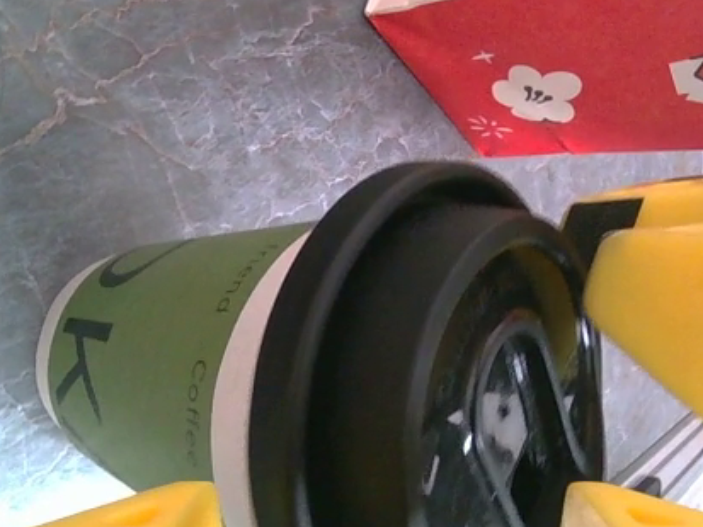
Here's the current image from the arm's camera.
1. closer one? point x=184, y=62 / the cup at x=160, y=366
cup at x=160, y=366
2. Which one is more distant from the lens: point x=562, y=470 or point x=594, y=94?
point x=594, y=94
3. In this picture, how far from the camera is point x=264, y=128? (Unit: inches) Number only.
9.4
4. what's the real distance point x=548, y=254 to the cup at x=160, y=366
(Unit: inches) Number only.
2.9
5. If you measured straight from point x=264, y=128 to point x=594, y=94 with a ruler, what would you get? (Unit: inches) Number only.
5.2
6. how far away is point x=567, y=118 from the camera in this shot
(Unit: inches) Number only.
11.0
